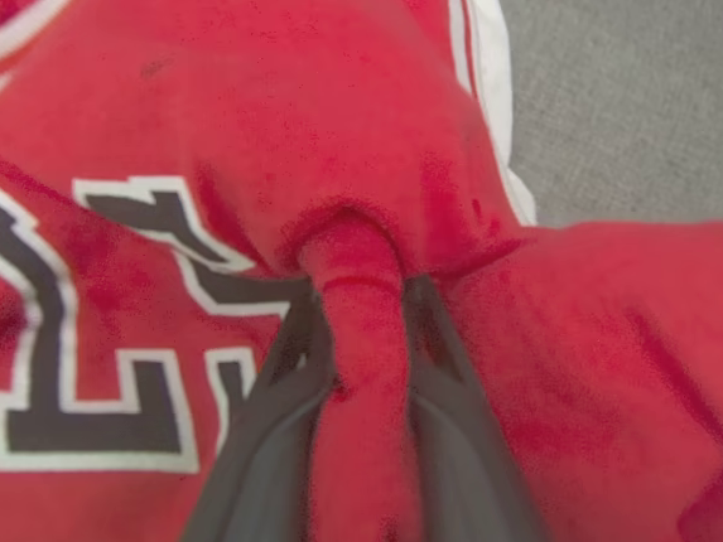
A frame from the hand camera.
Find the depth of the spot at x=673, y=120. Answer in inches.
~6.8 inches

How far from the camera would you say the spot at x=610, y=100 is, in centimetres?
~17.0 centimetres

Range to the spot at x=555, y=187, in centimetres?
~15.9 centimetres

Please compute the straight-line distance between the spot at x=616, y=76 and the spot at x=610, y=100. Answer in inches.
~0.4 inches

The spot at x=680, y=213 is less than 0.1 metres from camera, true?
no

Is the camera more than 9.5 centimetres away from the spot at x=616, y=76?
yes

